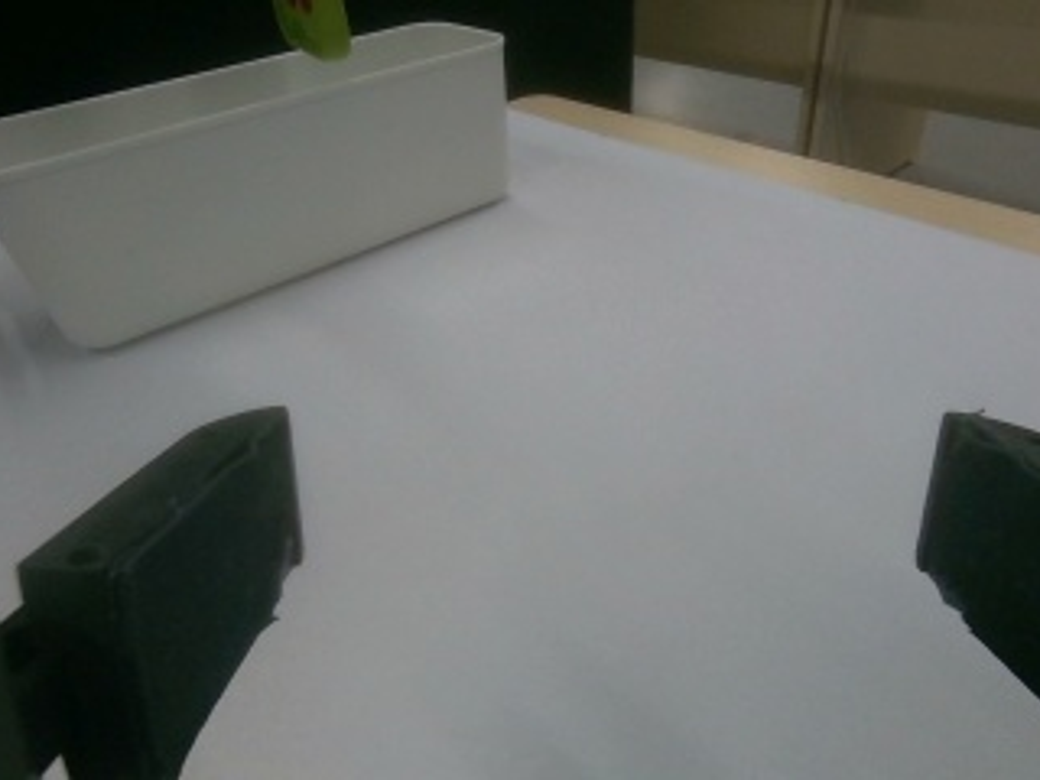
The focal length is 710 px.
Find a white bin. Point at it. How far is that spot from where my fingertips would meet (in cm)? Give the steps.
Where the fingertips would meet: pixel (597, 430), depth ≈ 11.2 cm
White bin: pixel (167, 193), depth ≈ 32.7 cm
Forward = object depth − fingertip depth = 32.7 − 11.2 = 21.5 cm
Right of the fingertips ≈ -18.3 cm
Down from the fingertips ≈ -9.8 cm
Straight-line distance = √(forward² + right² + down²) = √(21.5² + (-18.3)² + (-9.8)²) = 29.9 cm
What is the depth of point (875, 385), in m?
0.282
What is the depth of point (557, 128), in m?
0.558
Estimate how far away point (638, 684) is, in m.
0.192
